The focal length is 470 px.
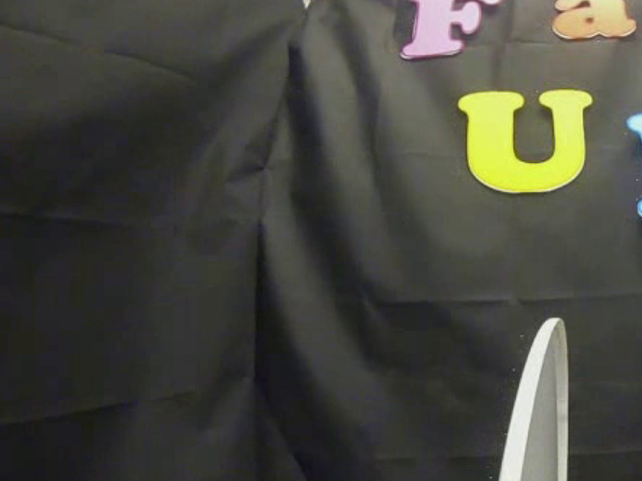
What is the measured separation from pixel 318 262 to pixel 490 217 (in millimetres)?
417

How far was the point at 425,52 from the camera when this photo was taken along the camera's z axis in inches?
46.04

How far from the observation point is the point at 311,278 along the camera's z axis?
1129 mm

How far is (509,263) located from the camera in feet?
3.103

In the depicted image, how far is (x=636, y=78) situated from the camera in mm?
918

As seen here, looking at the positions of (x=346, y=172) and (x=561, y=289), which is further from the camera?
(x=346, y=172)

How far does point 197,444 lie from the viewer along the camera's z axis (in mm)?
889

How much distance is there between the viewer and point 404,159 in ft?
3.584

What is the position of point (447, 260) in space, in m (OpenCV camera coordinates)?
(0.275, 0.050, 1.005)

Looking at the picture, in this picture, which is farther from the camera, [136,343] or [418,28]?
[418,28]

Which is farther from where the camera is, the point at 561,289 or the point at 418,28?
the point at 418,28

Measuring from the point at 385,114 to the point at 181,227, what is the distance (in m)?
0.559

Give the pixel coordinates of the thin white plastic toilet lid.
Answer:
(538, 412)

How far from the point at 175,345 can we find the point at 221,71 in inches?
28.19

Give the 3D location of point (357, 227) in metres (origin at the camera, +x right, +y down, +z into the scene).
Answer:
(0.084, -0.033, 1.094)

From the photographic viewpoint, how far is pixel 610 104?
3.059 ft

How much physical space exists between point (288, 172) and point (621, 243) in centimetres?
81.9

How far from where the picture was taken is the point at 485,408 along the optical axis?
0.904m
